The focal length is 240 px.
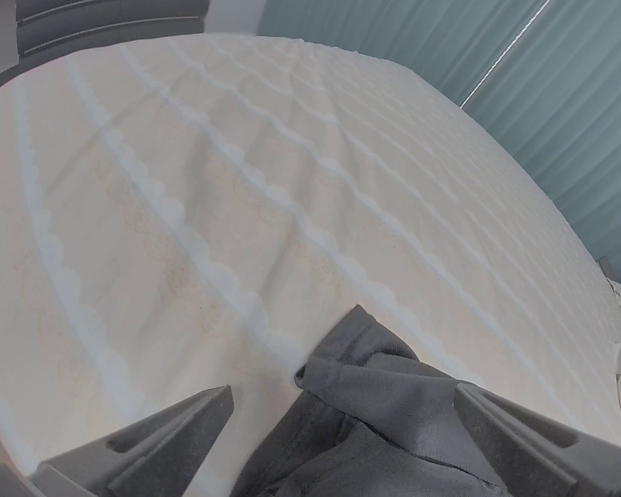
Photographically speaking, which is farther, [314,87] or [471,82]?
[471,82]

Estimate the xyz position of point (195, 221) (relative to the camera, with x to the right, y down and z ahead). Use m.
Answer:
(-0.077, -0.019, 0.159)

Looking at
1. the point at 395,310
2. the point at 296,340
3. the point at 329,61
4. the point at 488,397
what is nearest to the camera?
the point at 488,397

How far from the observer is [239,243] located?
162 millimetres

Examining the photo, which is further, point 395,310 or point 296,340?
point 395,310

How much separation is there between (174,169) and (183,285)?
9.8cm

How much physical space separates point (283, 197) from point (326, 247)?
5.5cm

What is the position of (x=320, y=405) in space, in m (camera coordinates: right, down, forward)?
(0.004, 0.084, 0.116)

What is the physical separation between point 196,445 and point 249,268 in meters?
0.104

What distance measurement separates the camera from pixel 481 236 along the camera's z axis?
0.288 meters

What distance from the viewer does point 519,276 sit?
0.907 ft

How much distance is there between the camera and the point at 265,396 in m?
0.114

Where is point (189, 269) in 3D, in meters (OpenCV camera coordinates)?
(-0.073, 0.011, 0.140)

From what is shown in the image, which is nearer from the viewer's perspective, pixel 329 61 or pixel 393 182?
pixel 393 182

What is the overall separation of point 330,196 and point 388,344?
5.35 inches

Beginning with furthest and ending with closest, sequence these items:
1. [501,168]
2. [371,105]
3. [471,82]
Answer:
1. [471,82]
2. [501,168]
3. [371,105]

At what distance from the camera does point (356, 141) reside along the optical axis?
298 millimetres

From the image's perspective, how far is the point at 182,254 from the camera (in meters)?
0.143

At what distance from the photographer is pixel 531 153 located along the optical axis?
3.291 ft

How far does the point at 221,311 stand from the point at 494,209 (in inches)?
17.94

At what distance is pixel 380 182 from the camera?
0.859 feet

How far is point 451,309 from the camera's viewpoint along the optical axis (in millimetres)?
194

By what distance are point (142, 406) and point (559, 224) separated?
3.799 feet
